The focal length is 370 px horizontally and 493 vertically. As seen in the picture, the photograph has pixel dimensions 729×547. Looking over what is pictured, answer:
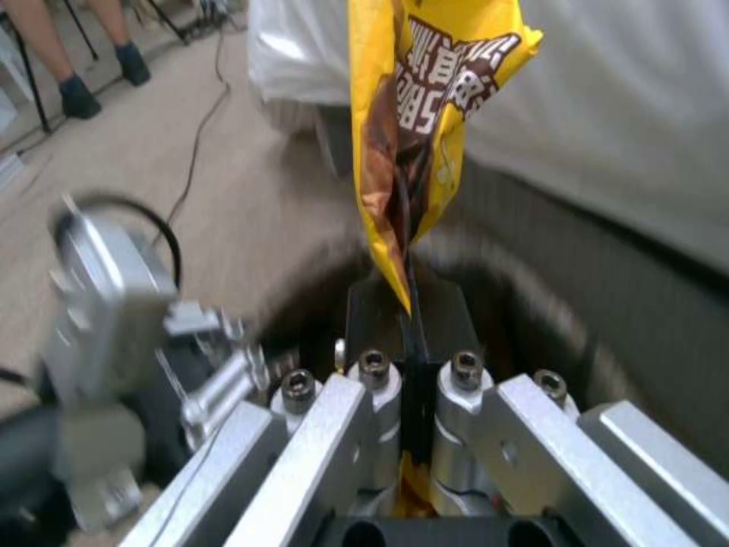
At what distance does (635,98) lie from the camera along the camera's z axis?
265mm

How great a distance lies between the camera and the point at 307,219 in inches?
27.79

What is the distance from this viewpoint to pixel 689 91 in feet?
0.787

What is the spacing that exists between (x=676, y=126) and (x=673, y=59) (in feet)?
0.114

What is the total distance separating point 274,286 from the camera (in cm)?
65.2

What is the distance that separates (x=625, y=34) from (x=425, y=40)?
0.717 ft

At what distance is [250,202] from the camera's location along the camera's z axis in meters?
0.773

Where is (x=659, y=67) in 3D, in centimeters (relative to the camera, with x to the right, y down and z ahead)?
(19.6, -10.4, 24.7)

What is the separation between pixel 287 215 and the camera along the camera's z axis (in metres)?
0.725

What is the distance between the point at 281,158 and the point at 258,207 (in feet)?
0.378

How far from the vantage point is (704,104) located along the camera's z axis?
237 mm

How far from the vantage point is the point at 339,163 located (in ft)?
2.407

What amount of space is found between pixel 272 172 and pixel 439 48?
2.398 feet

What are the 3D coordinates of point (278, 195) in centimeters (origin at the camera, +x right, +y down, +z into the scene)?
(-18.4, -12.0, 76.2)

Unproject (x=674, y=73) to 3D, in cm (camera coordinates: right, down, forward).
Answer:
(20.1, -9.9, 24.2)

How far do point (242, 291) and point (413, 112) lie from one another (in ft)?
1.947

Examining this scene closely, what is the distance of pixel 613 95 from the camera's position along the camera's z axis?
27.6 centimetres
